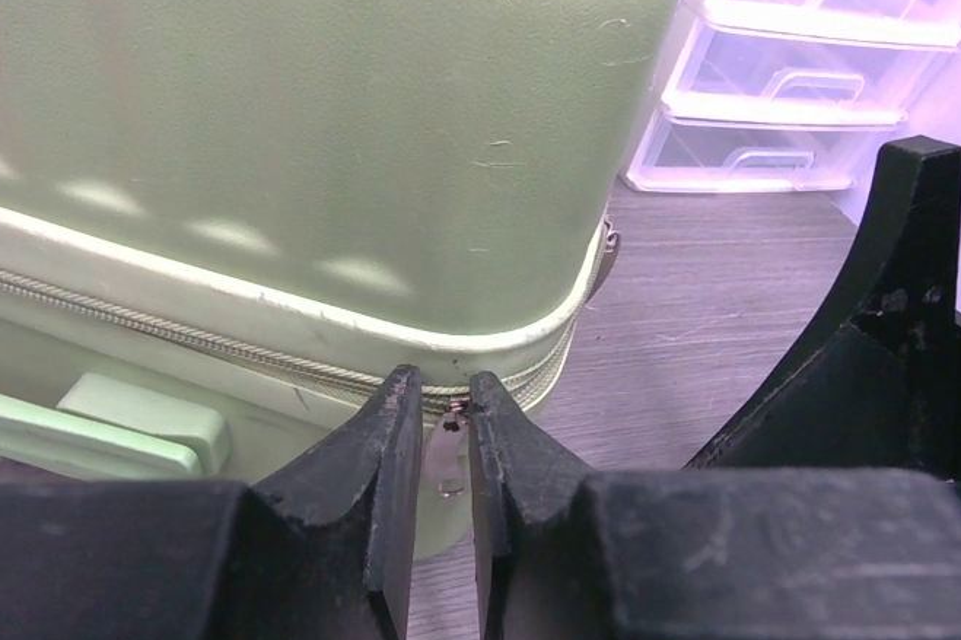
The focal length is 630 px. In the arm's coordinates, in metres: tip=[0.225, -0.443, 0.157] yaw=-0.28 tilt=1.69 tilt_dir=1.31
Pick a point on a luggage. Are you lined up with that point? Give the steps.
Luggage: at (225, 180)
Where the gripper would land if lowered vertically: (444, 387)
Offset right in the picture ~ -0.054 m
Offset up in the picture ~ 0.013 m
Picture right, in the arm's axes = (cos(yaw), sin(yaw)) = (cos(-0.28), sin(-0.28)) = (0.961, -0.276)
Picture up, in the arm's axes = (-sin(yaw), cos(yaw)) = (0.276, 0.961)
Move = offset right * picture right + offset up * picture up = -0.054 * (0.961, -0.276) + 0.013 * (0.276, 0.961) = (-0.048, 0.027) m
Goal = tip + move = (0.225, -0.443) + (-0.048, 0.027) = (0.177, -0.416) m
Length of the move = sqrt((-0.048)**2 + 0.027**2) = 0.055 m
Lined up (within 0.02 m)? 0.055 >= 0.02, so no
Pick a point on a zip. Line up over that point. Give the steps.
Zip: at (340, 384)
Where the gripper would land if lowered vertically: (444, 387)
Offset right in the picture ~ -0.024 m
Offset up in the picture ~ 0.004 m
Picture right, in the arm's axes = (cos(yaw), sin(yaw)) = (cos(-0.28), sin(-0.28)) = (0.961, -0.276)
Picture up, in the arm's axes = (-sin(yaw), cos(yaw)) = (0.276, 0.961)
Move = offset right * picture right + offset up * picture up = -0.024 * (0.961, -0.276) + 0.004 * (0.276, 0.961) = (-0.022, 0.010) m
Goal = tip + move = (0.225, -0.443) + (-0.022, 0.010) = (0.203, -0.433) m
Length of the move = sqrt((-0.022)**2 + 0.010**2) = 0.024 m
Lined up before the move (within 0.02 m)? 0.024 >= 0.02, so no
